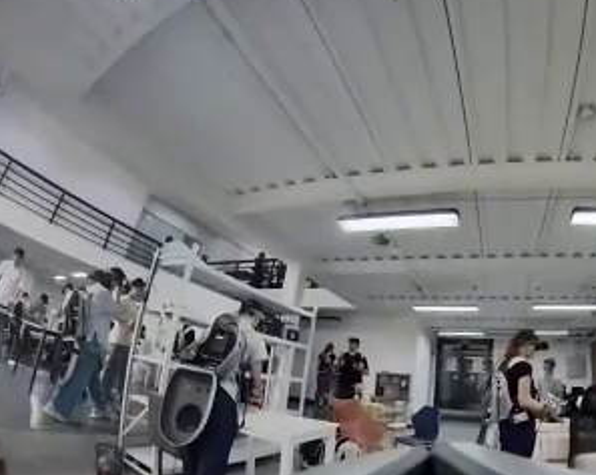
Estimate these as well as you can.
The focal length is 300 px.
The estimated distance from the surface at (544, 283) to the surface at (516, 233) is 1.61 m.
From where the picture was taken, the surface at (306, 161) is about 2.87 m away.
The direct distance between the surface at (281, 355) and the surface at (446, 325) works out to 2.70 m.
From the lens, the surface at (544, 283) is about 3.57 m away.
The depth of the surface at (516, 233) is 2.89 m.
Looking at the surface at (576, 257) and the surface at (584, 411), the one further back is the surface at (576, 257).
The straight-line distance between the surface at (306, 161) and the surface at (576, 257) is 3.54 m.
